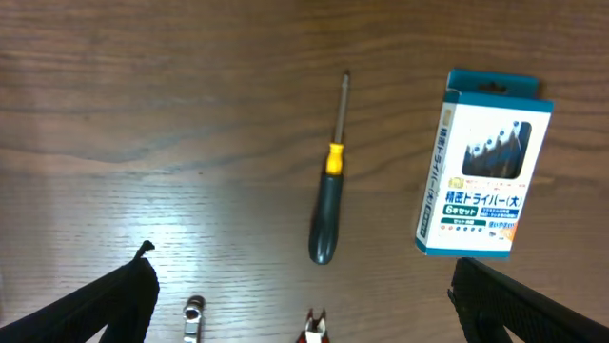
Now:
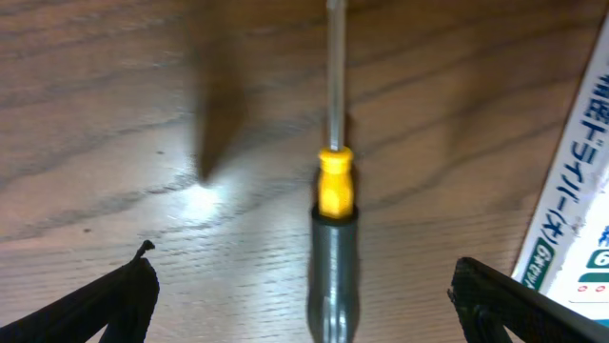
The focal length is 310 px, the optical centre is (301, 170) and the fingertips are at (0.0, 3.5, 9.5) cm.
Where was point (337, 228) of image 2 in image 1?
[334, 178]
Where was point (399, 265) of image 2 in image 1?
[359, 217]
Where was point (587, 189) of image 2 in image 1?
[439, 173]
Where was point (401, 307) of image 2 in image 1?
[359, 244]
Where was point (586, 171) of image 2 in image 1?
[439, 166]
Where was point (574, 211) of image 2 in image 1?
[436, 185]
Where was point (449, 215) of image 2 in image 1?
[386, 190]
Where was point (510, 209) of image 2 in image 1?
[414, 190]
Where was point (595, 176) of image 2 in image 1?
[441, 168]
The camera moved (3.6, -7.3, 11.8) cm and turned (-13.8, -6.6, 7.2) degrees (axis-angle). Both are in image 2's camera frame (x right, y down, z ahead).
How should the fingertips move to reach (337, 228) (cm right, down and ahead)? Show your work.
Match in image 1: (334, 178)
Lens distortion: small
Corrected for the turn = (334, 178) rotated by (13.8, 6.6, -7.2) degrees = (368, 95)
Parallax in y = 95 - 228 = -133 px
Pixels from centre = 95 - 170 = -75 px
Depth = (focal length * move down - pixels from centre * move ahead) / parallax = (310 * (-7.3) - (-75) * 11.8) / (-133) = (-2263 - (-885)) / (-133) = -1378 / (-133) = 10.4 cm
Right of the camera = (x - centre x) * depth / focal length = (337 - 301) * 10.4 / 310 = 1.2 cm
Down from the camera = (y - centre y) * depth / focal length = (228 - 170) * 10.4 / 310 = 1.9 cm
Offset = (right, down, depth) - fingertips = (1.2, 1.9, 10.4) - (0.0, 3.5, 9.5) = (1.2, -1.6, 0.9) cm
Between the fingers? maybe
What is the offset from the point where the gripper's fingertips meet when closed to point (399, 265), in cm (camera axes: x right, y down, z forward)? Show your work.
Match in image 1: (359, 217)
Lens distortion: small
Corrected for the turn = (359, 217) rotated by (13.8, 6.6, -7.2) degrees = (398, 132)
Parallax in y = 132 - 265 = -133 px
Pixels from centre = 132 - 170 = -38 px
Depth = (focal length * move down - pixels from centre * move ahead) / parallax = (310 * (-7.3) - (-38) * 11.8) / (-133) = (-2263 - (-448.4)) / (-133) = -1814.6 / (-133) = 13.6 cm
Right of the camera = (x - centre x) * depth / focal length = (399 - 301) * 13.6 / 310 = 4.3 cm
Down from the camera = (y - centre y) * depth / focal length = (265 - 170) * 13.6 / 310 = 4.2 cm
Offset = (right, down, depth) - fingertips = (4.3, 4.2, 13.6) - (0.0, 3.5, 9.5) = (4.3, 0.7, 4.1) cm
Between the fingers? no
